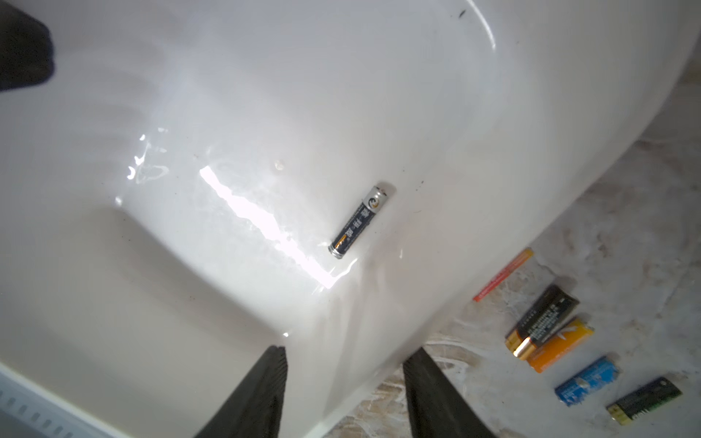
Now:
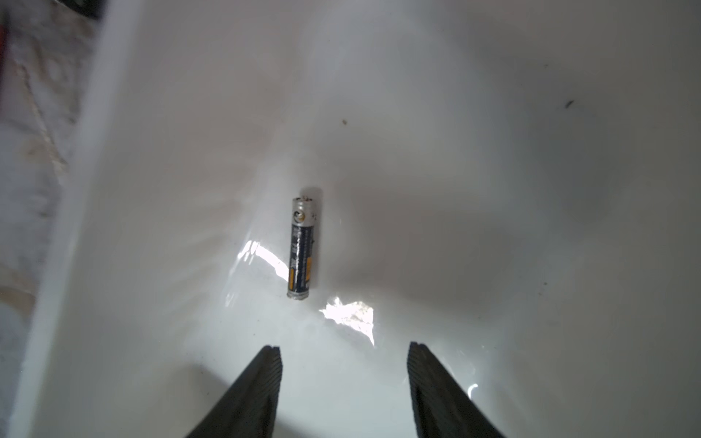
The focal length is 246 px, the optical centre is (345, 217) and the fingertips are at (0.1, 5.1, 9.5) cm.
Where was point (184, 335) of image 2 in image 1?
[109, 180]
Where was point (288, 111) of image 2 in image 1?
out of view
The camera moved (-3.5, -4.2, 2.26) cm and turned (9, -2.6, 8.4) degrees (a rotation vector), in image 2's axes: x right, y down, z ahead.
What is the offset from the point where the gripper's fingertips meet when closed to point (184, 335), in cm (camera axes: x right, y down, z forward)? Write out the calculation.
Same point in image 1: (109, 180)
Lens distortion: small, but non-square pixels can throw off triangulation
Depth by eye ≈ 13.3 cm
Right of the camera ≈ -8.7 cm
Down from the camera ≈ 5.9 cm
From the fingertips = (right, down, depth) - fingertips = (-8.7, 5.9, 13.3) - (0.1, 5.1, 9.5) = (-8.8, 0.8, 3.8) cm
Would closing now pinch that exact spot? no
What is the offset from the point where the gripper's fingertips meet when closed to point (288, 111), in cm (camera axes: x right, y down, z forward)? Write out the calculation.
Same point in image 1: out of view, so can't triangulate
Depth by eye ≈ 10.6 cm
Right of the camera ≈ -2.4 cm
Down from the camera ≈ -4.3 cm
From the fingertips = (right, down, depth) - fingertips = (-2.4, -4.3, 10.6) - (0.1, 5.1, 9.5) = (-2.5, -9.4, 1.1) cm
Would closing now pinch that exact spot? no
